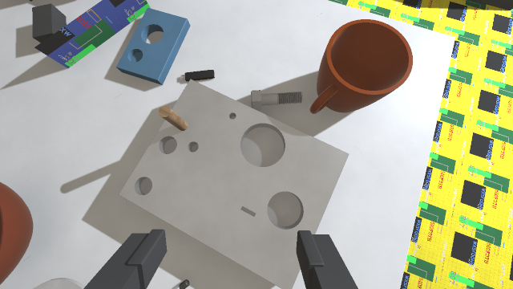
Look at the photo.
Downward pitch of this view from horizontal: 78°
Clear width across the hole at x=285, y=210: 4.0 cm
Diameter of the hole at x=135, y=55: 2.2 cm
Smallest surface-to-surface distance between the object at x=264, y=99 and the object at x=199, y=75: 6.1 cm
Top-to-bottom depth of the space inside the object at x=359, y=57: 7.2 cm
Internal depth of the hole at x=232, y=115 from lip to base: 1.2 cm
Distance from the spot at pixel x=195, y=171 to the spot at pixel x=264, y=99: 12.6 cm
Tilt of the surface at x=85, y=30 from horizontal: 90°
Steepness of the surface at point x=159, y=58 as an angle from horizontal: 0°
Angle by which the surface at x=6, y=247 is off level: 82°
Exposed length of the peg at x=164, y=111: 4.9 cm
